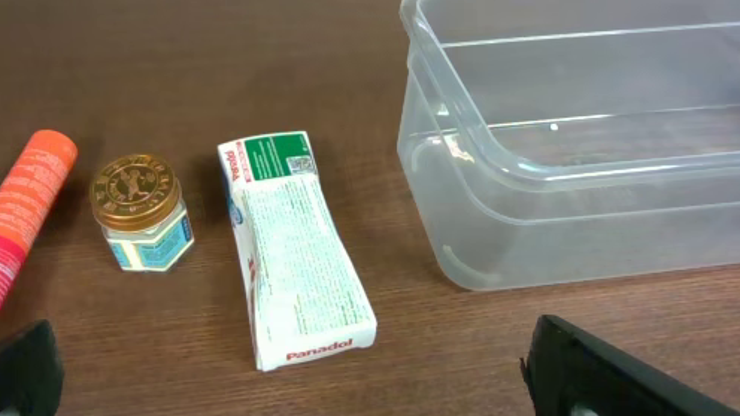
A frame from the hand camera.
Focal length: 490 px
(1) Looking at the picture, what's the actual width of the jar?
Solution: Approx. 39 millimetres
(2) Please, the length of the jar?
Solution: Approx. 60 millimetres
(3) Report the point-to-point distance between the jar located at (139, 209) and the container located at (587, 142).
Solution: Approx. 278 millimetres
